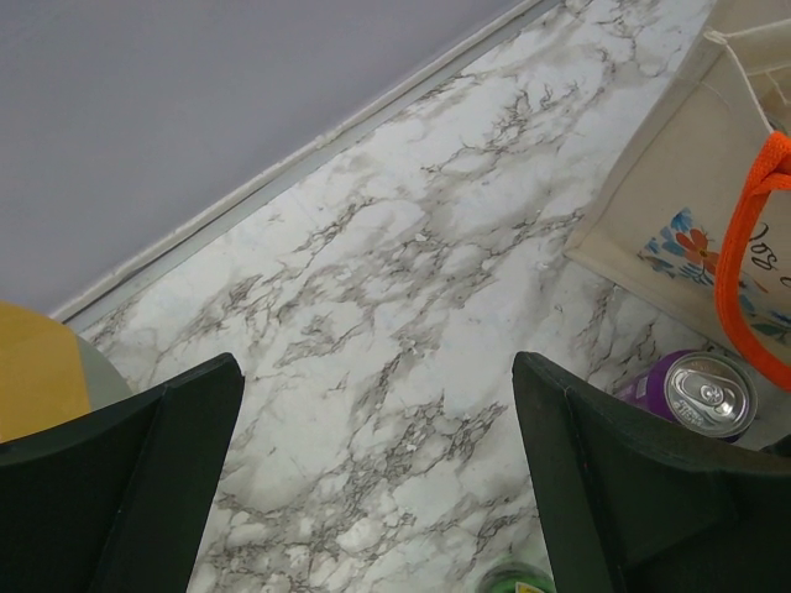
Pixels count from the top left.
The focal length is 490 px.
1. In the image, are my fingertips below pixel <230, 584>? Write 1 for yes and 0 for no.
0.
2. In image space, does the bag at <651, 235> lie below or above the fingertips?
Above.
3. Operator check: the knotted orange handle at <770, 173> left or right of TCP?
Right.
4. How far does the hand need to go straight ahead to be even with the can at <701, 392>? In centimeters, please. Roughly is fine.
Roughly 7 centimeters.
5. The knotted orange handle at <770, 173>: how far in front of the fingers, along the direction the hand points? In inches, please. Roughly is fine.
Roughly 4 inches.
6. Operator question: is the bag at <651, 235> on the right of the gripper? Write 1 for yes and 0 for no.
1
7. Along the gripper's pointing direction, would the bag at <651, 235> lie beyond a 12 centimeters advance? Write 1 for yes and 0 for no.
1
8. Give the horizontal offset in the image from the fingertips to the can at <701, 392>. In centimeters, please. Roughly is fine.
Right 20 centimeters.
